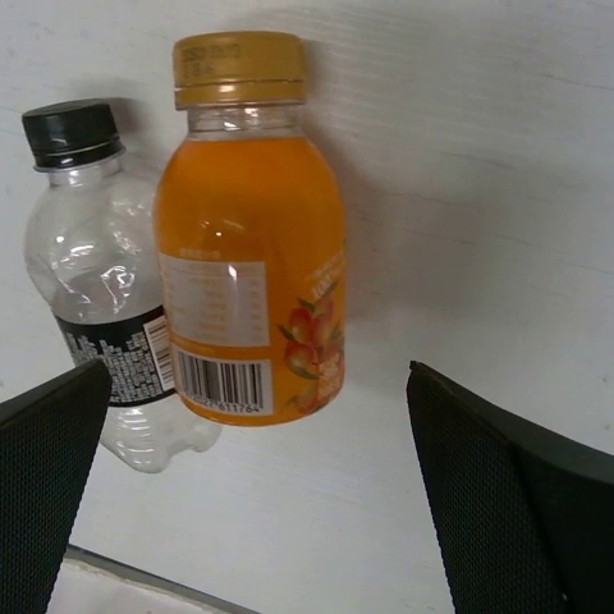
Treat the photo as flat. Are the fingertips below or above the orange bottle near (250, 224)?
Below
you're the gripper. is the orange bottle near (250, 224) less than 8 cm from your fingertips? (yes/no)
Yes
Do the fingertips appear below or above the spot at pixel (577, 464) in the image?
Above
